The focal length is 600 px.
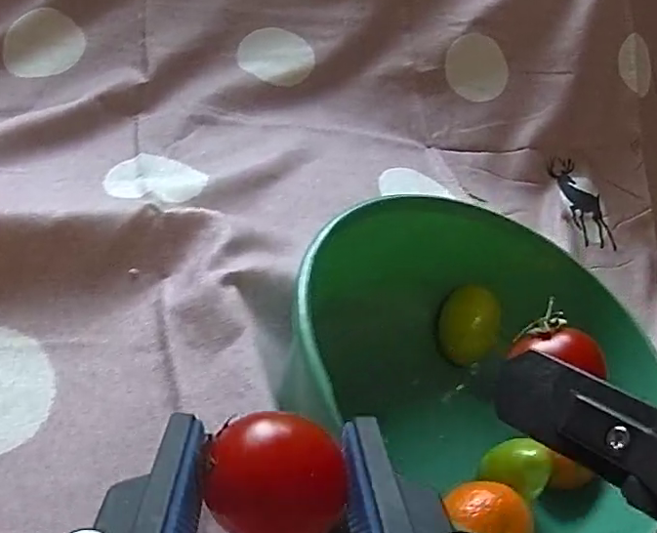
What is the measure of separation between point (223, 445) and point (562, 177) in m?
0.525

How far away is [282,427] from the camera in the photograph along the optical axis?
0.110 metres

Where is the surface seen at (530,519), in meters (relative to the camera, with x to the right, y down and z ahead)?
(0.089, 0.107, 0.231)

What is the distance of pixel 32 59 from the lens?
0.404m

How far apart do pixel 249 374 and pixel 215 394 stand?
1.7 centimetres

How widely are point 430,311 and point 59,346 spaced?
205 millimetres

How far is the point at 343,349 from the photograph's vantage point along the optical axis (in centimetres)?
31.2

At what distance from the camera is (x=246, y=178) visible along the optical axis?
39.8 cm

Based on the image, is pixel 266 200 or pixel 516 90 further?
pixel 516 90

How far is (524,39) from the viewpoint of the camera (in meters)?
0.558

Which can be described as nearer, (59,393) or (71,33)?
(59,393)

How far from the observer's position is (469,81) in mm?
555

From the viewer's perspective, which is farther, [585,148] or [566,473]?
[585,148]

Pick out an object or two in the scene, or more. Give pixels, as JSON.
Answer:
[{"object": "pink spotted cloth", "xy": [103, 191]}]

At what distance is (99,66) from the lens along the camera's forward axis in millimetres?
421

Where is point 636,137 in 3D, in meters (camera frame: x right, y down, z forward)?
(0.328, -0.138, 0.568)

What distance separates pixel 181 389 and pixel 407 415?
0.121 meters

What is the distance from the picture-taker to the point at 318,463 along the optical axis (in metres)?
0.107
